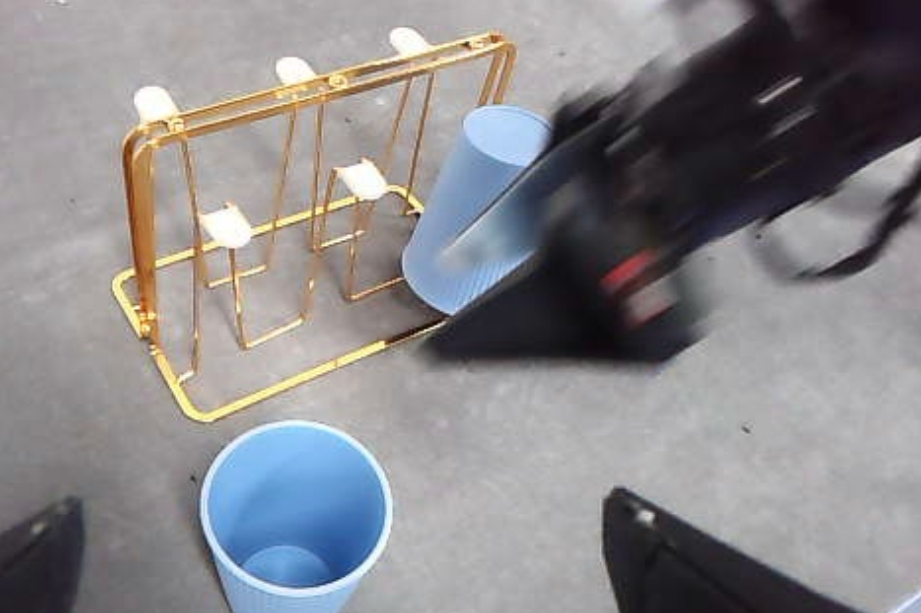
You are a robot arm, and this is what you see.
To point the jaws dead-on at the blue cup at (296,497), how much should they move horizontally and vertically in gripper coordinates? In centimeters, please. left: 2.3 / down: 15.5
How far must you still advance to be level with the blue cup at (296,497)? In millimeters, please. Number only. 272
